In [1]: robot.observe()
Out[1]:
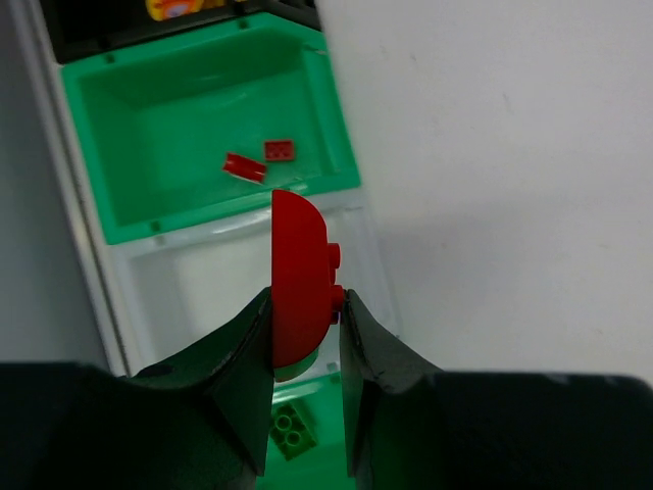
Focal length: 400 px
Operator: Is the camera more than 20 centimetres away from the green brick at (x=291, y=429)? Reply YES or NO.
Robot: YES
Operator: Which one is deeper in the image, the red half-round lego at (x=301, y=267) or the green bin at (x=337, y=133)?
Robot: The green bin
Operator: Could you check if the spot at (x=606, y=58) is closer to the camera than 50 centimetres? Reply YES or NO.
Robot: YES
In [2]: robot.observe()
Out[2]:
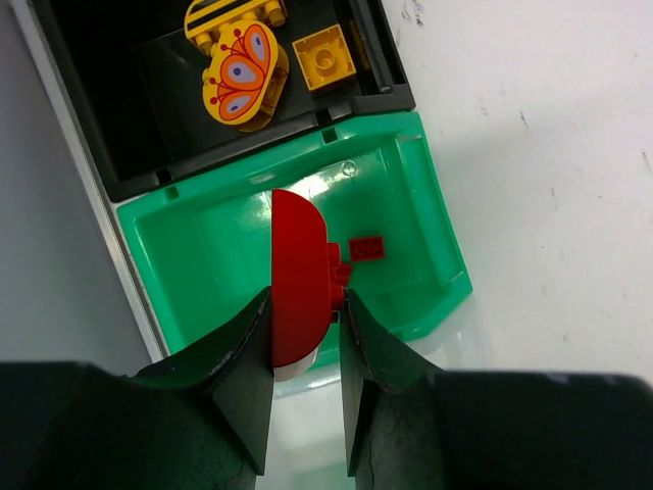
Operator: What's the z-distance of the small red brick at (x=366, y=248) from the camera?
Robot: Approx. 27.5 centimetres
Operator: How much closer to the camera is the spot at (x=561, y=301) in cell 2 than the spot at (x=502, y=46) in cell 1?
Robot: 5.1 centimetres
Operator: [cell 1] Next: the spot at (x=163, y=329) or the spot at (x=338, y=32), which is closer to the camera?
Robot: The spot at (x=163, y=329)
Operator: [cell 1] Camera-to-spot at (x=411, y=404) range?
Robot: Approx. 3.9 centimetres
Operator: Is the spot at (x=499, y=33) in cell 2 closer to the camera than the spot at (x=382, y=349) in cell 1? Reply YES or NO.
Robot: NO
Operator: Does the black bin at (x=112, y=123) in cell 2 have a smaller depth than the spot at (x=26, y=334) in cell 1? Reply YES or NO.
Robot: YES
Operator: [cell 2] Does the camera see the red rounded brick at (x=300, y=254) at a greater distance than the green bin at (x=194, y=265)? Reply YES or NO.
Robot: NO
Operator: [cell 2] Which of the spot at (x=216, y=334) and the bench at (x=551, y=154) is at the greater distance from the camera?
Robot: The bench at (x=551, y=154)
